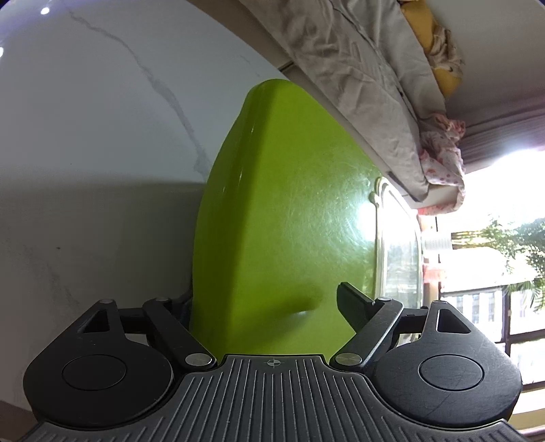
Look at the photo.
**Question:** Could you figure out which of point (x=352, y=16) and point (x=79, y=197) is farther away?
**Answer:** Of the two, point (x=352, y=16) and point (x=79, y=197), the farther is point (x=352, y=16).

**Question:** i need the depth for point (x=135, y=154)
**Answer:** The distance between the lens and point (x=135, y=154) is 22.7 cm.

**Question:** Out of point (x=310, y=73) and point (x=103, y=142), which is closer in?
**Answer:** In the comparison between point (x=310, y=73) and point (x=103, y=142), the closer to the camera is point (x=103, y=142).

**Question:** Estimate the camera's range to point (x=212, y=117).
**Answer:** Measured from the camera, point (x=212, y=117) is 30.8 cm away.

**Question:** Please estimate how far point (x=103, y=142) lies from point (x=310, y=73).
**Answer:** The distance separating point (x=103, y=142) and point (x=310, y=73) is roughly 81.2 cm.

